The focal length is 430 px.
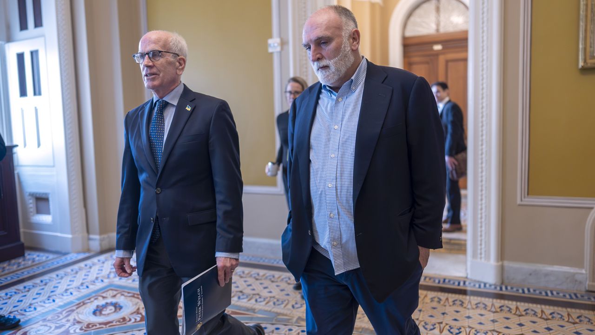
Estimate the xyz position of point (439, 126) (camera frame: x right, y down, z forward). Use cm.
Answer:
(49, -14, 150)

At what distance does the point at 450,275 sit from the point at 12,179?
4.53 meters

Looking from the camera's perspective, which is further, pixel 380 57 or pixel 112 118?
pixel 380 57

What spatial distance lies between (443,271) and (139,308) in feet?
8.25

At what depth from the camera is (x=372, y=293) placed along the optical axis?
1.47 metres

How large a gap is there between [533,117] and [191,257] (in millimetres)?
2797

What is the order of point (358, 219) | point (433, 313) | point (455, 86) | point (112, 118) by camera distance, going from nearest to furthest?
point (358, 219) → point (433, 313) → point (112, 118) → point (455, 86)

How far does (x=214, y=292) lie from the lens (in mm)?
1652

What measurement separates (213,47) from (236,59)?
1.00ft

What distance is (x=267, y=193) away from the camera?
4.33 meters

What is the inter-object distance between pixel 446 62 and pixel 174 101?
682 cm

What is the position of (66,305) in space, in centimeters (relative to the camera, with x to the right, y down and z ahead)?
(-170, 102, 320)

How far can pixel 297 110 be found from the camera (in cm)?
173

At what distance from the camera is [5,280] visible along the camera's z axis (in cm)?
381

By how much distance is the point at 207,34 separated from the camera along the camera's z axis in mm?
4508

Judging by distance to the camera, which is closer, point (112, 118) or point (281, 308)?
point (281, 308)

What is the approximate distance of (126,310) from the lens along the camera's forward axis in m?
3.09

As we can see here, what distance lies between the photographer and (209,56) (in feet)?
14.8

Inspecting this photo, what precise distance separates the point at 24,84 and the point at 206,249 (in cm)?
428

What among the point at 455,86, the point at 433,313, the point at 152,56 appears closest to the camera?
the point at 152,56

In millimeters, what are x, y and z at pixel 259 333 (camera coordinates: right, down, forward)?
(-190, 833, 2178)

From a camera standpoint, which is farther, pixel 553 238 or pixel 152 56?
pixel 553 238

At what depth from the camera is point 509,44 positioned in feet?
10.8
